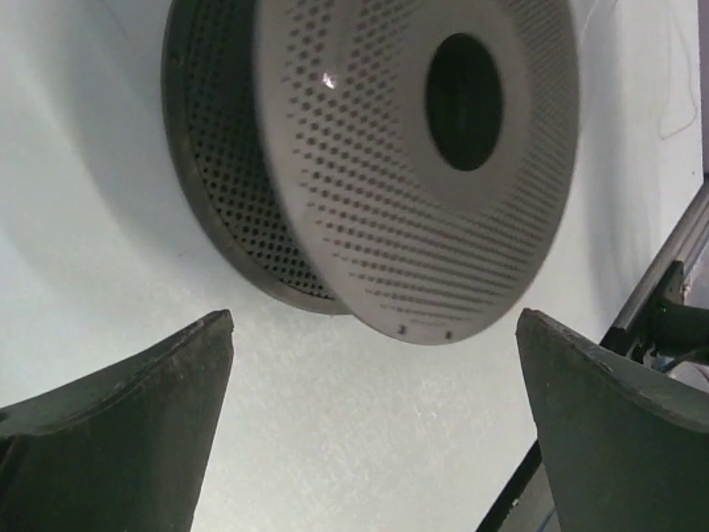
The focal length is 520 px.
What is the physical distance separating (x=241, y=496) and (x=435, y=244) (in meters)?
0.147

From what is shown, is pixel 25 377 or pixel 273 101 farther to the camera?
pixel 25 377

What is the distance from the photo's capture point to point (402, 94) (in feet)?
0.601

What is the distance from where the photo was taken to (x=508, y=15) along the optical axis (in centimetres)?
22.0

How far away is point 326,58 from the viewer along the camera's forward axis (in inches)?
6.27

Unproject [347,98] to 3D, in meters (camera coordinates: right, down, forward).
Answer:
(-0.002, -0.055, 0.168)

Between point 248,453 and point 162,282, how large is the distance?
91 mm

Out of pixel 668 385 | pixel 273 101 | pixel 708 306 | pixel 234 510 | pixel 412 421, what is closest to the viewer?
pixel 668 385

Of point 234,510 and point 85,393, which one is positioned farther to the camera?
point 234,510

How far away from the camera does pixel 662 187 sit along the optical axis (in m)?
0.574

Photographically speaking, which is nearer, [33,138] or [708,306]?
[33,138]

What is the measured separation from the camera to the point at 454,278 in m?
0.217

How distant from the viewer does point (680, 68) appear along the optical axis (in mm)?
567

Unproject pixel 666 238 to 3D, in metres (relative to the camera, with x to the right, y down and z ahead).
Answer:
(0.378, -0.033, 0.605)

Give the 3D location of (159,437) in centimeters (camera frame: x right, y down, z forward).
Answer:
(-3.8, 3.3, 10.2)

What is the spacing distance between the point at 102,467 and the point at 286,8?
126mm

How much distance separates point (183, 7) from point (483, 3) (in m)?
0.118

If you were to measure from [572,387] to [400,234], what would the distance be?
97 millimetres

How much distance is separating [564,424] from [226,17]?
18.4cm

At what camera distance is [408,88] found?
18.5 centimetres

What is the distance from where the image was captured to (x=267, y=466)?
0.815 ft

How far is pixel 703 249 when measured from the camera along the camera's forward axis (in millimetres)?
705

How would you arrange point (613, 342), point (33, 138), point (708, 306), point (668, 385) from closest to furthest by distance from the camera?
point (668, 385), point (33, 138), point (613, 342), point (708, 306)
